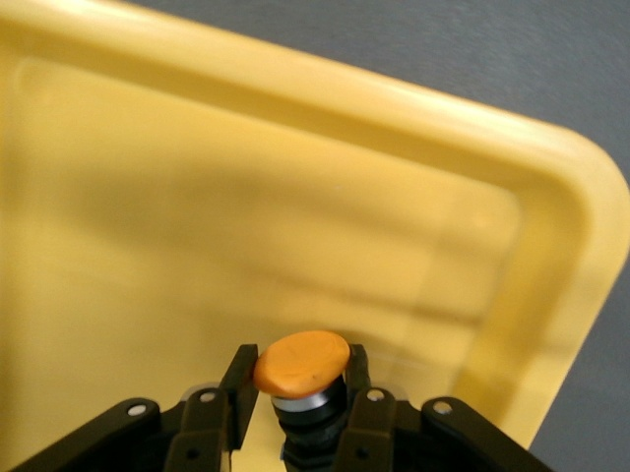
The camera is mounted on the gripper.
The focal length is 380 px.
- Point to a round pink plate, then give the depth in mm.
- I don't see the round pink plate anywhere in the frame.
- From this vantage point, how far off is pixel (345, 381)?
- 146 mm
- How far is the yellow tray seen at (198, 215) from where the picture was taken?
- 163 mm
- distance camera pixel (220, 360)
- 180 mm
